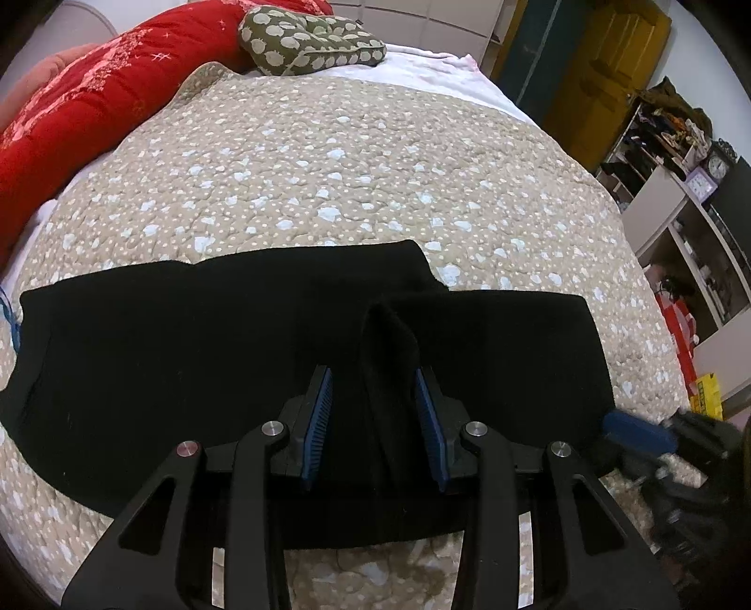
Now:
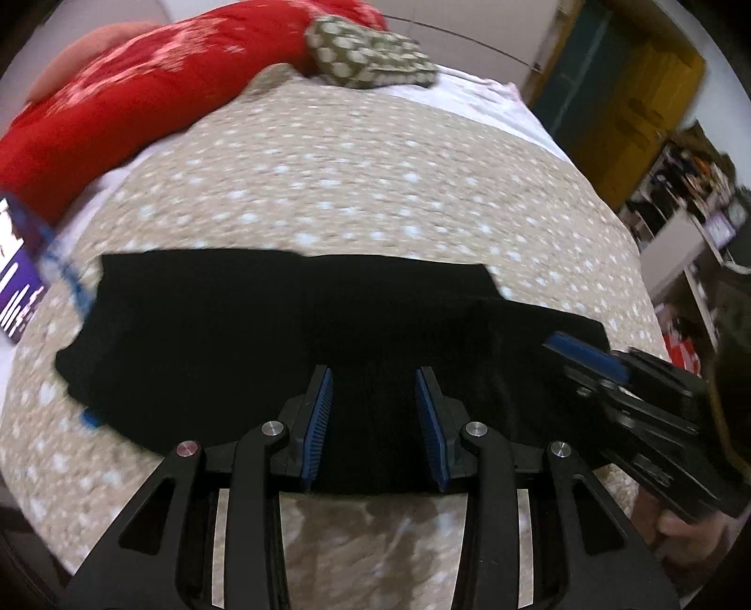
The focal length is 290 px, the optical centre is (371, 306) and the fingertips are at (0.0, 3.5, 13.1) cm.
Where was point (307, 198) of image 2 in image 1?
[216, 195]
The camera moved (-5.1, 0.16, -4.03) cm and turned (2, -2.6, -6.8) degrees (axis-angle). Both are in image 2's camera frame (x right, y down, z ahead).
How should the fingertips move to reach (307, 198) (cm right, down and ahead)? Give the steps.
Same point in image 1: (216, 195)
Lens distortion: too large to triangulate
Estimated depth: about 25.7 cm
Right of the camera: about -6.1 cm
Down from the camera: about -10.3 cm
From the fingertips = (right, down, depth) - fingertips = (-6.1, -10.3, 25.7) - (0.0, 3.5, 13.1) = (-6.1, -13.8, 12.6) cm
Between the fingers? no
